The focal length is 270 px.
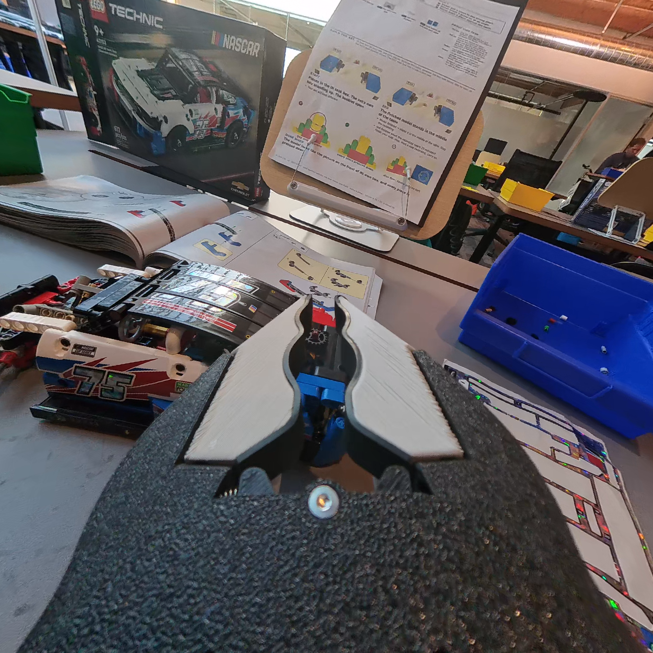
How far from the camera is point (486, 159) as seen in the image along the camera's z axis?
438.9cm

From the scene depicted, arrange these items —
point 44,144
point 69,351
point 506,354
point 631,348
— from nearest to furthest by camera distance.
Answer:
point 69,351, point 506,354, point 631,348, point 44,144

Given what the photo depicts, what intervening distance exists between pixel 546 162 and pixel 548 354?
11.277ft

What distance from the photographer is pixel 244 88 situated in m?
0.481

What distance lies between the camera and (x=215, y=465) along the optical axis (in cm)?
6.2

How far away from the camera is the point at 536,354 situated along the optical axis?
28.4 cm

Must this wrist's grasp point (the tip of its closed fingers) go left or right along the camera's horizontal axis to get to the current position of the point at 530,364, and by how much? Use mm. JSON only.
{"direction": "right", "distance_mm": 218}

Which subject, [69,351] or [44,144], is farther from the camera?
[44,144]

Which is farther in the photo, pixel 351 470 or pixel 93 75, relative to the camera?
pixel 93 75

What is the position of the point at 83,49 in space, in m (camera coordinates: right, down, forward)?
(-0.486, -0.555, 0.548)

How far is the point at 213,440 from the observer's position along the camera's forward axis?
6.7cm

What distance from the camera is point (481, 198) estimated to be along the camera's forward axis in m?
1.527

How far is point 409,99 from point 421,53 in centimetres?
8.3

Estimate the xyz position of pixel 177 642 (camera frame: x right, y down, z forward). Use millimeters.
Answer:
(-20, 42, 37)

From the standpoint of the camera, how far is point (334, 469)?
7.22 inches

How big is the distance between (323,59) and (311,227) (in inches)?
10.37

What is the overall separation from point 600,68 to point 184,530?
7.703 meters

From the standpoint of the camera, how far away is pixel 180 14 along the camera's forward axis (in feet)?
1.516

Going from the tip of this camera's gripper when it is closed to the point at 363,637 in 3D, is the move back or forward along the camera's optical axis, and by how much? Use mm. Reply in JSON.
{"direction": "back", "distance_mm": 115}

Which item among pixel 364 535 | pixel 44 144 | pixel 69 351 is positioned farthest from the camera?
pixel 44 144

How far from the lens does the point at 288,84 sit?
46.1 centimetres

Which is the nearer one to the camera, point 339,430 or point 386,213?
point 339,430

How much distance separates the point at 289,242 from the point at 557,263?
1.478 ft

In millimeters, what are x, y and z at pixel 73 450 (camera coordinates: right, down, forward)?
(-143, 70, 155)

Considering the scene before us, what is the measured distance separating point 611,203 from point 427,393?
80.22 inches

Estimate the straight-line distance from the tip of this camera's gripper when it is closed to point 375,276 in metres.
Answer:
0.297

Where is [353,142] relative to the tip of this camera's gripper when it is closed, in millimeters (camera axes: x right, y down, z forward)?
(46, -297, 310)
